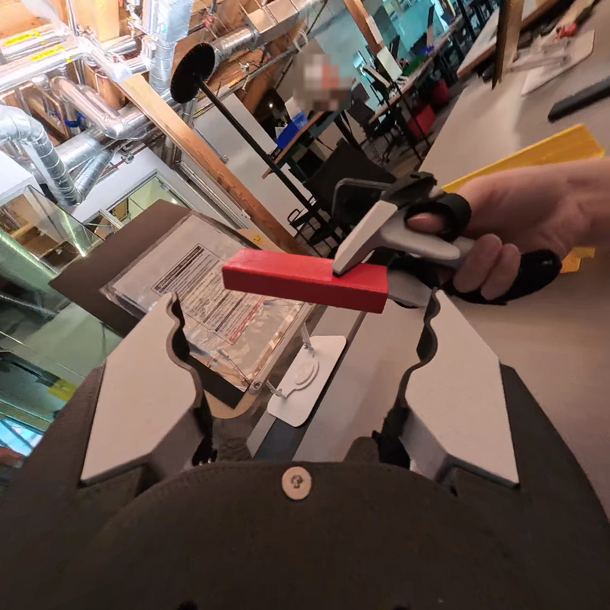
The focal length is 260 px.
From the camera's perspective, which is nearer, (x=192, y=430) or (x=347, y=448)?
(x=192, y=430)

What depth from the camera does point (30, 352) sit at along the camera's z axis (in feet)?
15.242

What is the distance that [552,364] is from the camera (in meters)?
0.288

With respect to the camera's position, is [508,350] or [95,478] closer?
[95,478]

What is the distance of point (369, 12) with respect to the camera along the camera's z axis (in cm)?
495.1

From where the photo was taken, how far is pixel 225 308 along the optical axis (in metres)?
0.485

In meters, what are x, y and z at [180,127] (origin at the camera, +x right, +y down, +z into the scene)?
(-1.312, -1.871, 2.699)

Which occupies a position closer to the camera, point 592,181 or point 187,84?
point 592,181

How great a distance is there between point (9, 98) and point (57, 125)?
1.575 feet

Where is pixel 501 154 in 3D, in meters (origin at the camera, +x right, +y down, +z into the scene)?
(0.556, -0.425, 0.724)

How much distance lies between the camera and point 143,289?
45.5 cm

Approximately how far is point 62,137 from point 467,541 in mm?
4737

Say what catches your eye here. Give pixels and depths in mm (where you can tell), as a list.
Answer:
- yellow bar (528, 152): 420 mm
- grey table (528, 379)
- red rectangular block (297, 280): 138 mm
- clear sign holder (211, 297)

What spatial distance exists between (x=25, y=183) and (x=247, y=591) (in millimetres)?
3125

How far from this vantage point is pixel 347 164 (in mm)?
1198

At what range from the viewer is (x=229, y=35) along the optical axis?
11.554ft

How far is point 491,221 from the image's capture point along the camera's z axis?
0.181 metres

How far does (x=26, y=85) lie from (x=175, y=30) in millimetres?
1495
